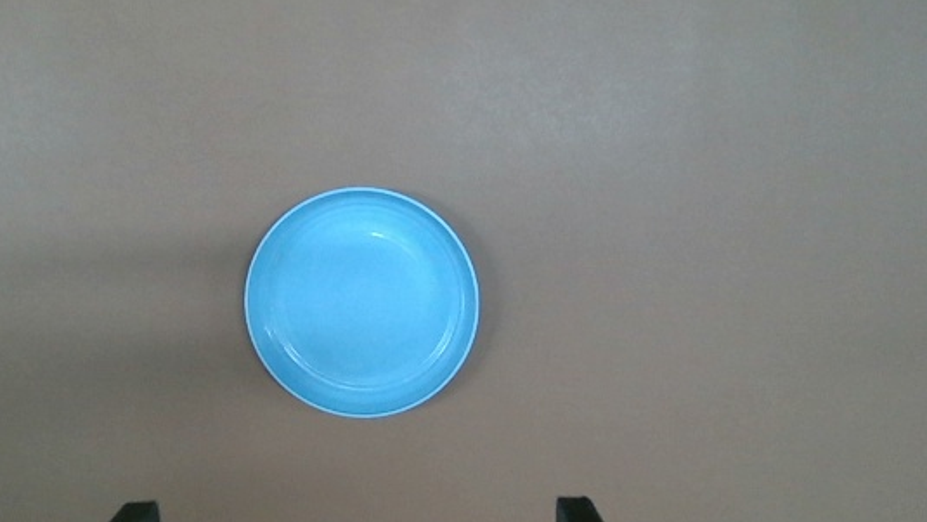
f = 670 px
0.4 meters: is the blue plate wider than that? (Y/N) N
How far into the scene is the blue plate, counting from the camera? About 0.579 meters
